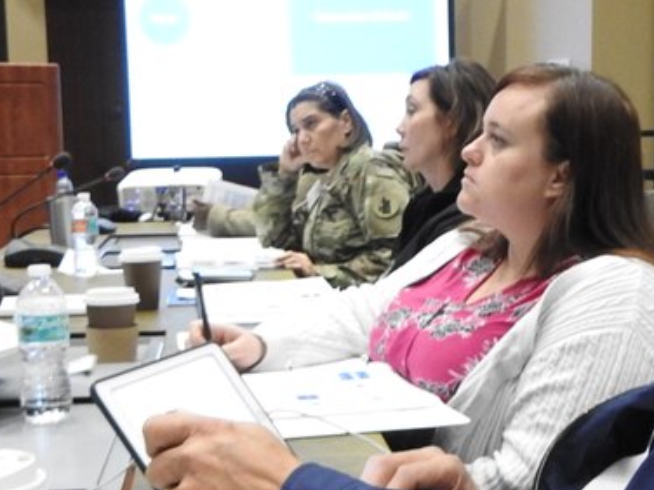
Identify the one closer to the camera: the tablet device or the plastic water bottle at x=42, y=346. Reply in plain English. The tablet device is closer.
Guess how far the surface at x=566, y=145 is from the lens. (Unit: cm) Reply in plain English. It's about 197 centimeters away.
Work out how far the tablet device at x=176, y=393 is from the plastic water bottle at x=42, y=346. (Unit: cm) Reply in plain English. It comes to 49 centimeters.
